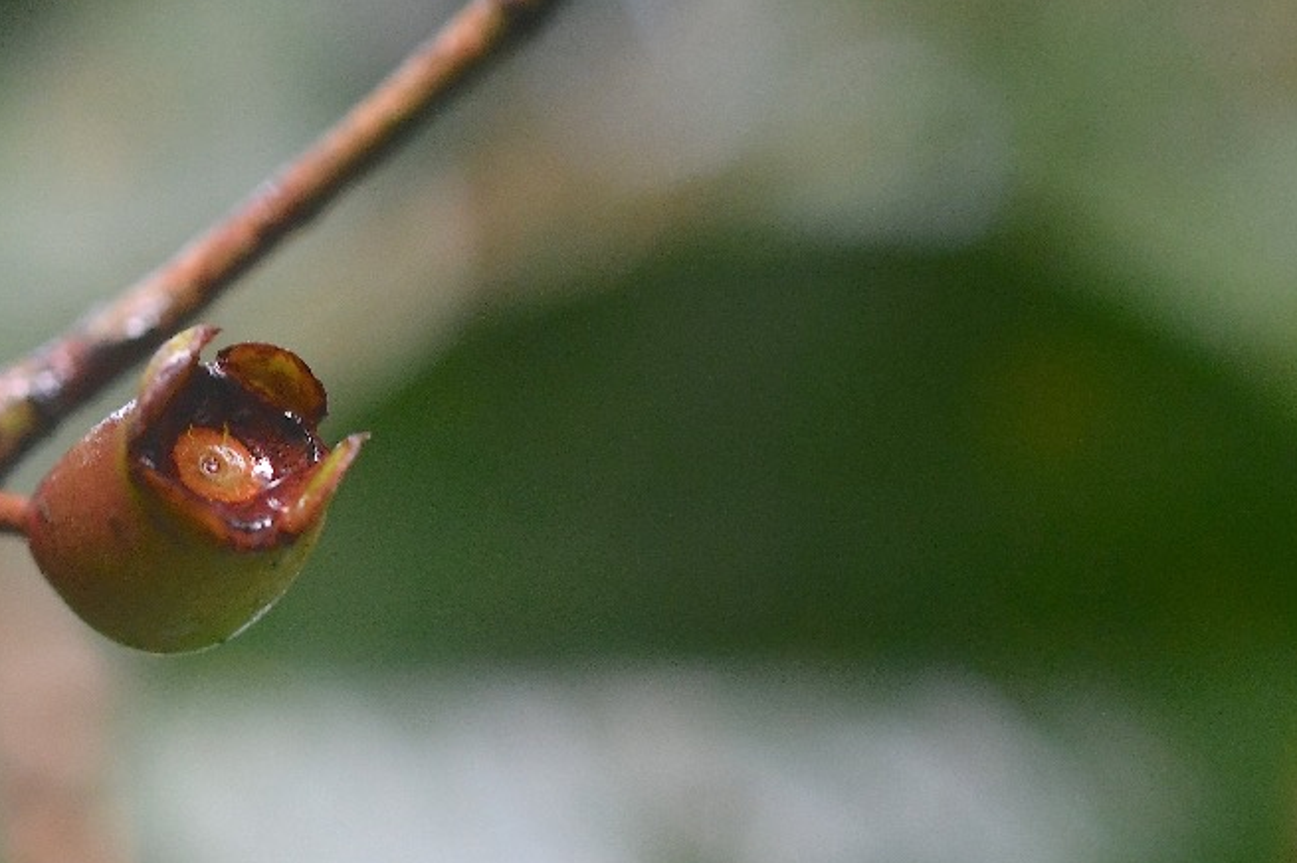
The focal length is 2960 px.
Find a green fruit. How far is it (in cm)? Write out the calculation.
Position in the image: (191, 497)
Endpoints: (82, 618), (307, 369)
Apparent span = √((307 - 82)² + (618 - 369)²) = 336 px
Real span ≈ 1.2 cm
Depth = focal length × real span / apparent span = 2960 × 1.2 / 336 = 10.6 cm
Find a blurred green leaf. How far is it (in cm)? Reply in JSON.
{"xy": [870, 497], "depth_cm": 21.2}
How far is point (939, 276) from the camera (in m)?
0.206
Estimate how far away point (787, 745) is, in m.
0.212
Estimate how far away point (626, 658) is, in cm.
22.0
